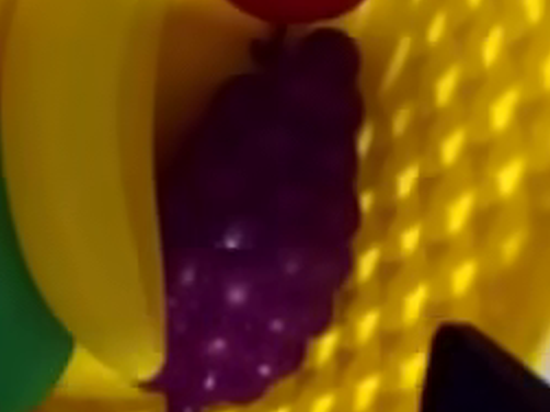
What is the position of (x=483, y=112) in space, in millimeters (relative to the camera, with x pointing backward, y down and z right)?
(-220, -24, 55)

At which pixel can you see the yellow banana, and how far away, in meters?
(82, 117), 0.170 meters

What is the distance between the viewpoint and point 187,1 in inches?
9.02

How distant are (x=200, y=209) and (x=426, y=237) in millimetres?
63

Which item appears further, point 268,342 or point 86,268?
point 268,342

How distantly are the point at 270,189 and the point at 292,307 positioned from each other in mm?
32

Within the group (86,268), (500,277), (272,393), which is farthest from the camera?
(272,393)

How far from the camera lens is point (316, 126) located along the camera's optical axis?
0.22m

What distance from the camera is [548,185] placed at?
20.1cm

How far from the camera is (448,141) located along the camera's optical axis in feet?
0.75

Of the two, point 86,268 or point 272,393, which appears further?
point 272,393

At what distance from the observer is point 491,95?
0.22m

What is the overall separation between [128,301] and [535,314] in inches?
3.73

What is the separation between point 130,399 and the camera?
0.26 meters

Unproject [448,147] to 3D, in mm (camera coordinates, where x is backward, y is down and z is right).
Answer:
(-229, -16, 47)

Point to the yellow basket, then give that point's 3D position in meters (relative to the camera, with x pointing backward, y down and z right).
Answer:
(535, 86), at (-0.207, -0.029, 0.066)

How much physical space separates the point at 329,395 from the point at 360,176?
0.213ft

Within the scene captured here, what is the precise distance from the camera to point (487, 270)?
0.695 feet

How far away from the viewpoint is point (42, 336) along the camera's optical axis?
208 mm
